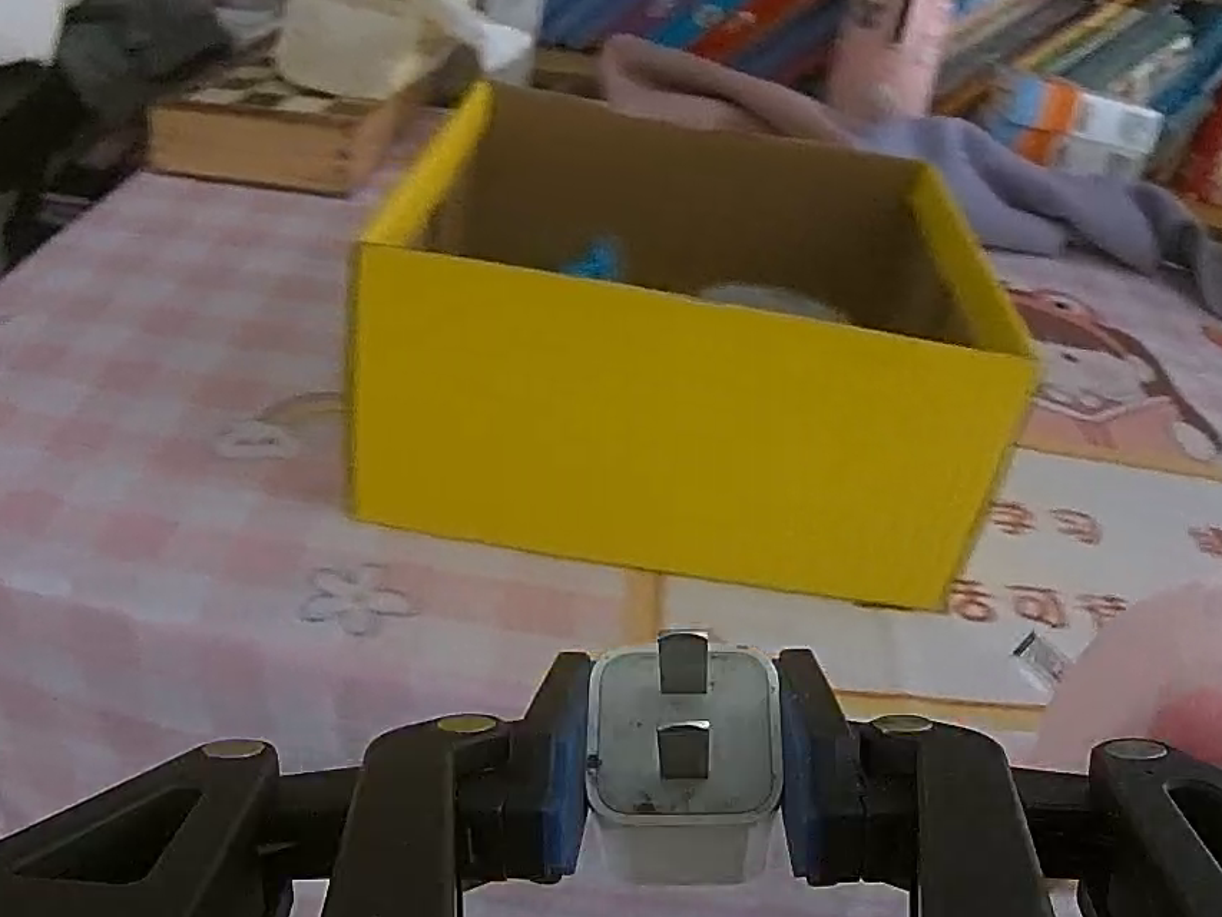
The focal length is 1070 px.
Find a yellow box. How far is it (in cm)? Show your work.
Position in the image: (638, 421)
Edge pixels: (352, 289), (1025, 409)
Size in the image = sqrt((1025 - 352)**2 + (409 - 289)**2) = 684 px
Real size ~ 23.3 cm
Depth = focal length * real size / size in the image = 1070 * 23.3 / 684 = 36.4 cm
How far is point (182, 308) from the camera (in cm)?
49.7
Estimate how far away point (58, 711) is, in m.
0.352
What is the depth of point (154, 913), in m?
0.063
